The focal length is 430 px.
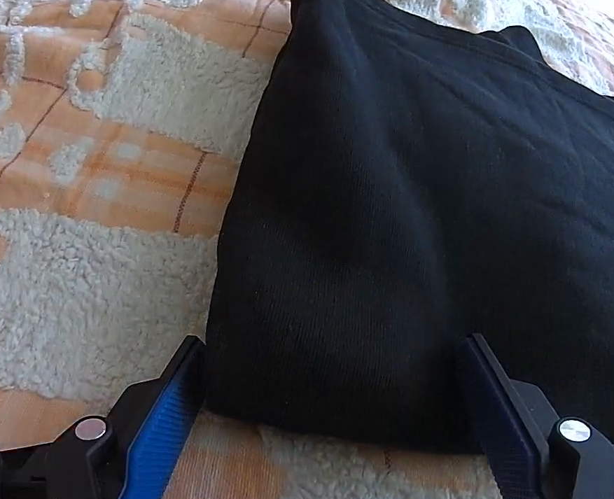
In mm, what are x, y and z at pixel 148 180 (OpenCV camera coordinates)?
(-60, -25, 153)

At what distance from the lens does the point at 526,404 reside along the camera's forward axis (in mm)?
79

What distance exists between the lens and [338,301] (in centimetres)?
11.2

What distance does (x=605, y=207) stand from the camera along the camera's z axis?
15.6 centimetres

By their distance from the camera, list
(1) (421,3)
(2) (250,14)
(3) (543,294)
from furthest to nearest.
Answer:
(1) (421,3), (2) (250,14), (3) (543,294)

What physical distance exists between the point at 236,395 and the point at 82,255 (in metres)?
0.075

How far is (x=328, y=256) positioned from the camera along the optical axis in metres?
0.118

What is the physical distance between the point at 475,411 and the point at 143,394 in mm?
79

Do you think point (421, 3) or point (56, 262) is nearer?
point (56, 262)

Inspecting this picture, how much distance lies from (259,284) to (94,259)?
2.51 inches

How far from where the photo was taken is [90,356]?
0.116m

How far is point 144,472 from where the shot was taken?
0.071 m

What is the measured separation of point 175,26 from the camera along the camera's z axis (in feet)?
0.652

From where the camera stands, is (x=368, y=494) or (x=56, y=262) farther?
(x=56, y=262)

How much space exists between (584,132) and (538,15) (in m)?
0.247

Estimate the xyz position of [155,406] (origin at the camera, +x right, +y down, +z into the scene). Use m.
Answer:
(-0.032, 0.033, 0.083)

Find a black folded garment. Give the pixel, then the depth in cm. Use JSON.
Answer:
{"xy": [470, 227], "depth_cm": 13.3}

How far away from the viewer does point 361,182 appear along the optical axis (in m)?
0.125
